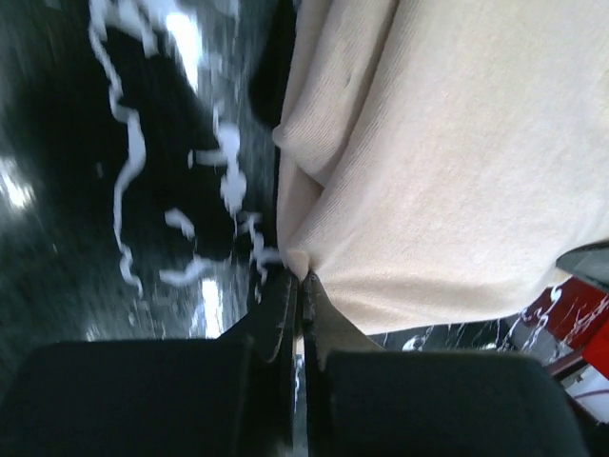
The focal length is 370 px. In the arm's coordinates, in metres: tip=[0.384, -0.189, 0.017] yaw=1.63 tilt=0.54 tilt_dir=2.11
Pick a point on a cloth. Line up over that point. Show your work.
Cloth: pixel (441, 135)
Spot straight below the gripper: (294, 270)
Offset right in the picture ≈ 0.055 m
Offset up in the picture ≈ 0.053 m
Picture right, in the arm's axes = (cos(yaw), sin(yaw)) = (cos(1.63), sin(1.63)) = (-0.059, 0.998)
Picture up, in the arm's axes = (-sin(yaw), cos(yaw)) = (-0.998, -0.059)
Move = offset right × picture right + offset up × picture up = 0.055 × (-0.059, 0.998) + 0.053 × (-0.998, -0.059) = (-0.056, 0.052) m
New position = tip + move = (0.384, -0.189) + (-0.056, 0.052) = (0.328, -0.137) m
Distance to move = √((-0.056)² + 0.052²) = 0.076 m
Lined up before moving (within 0.02 m)? 0.076 ≥ 0.02, so no
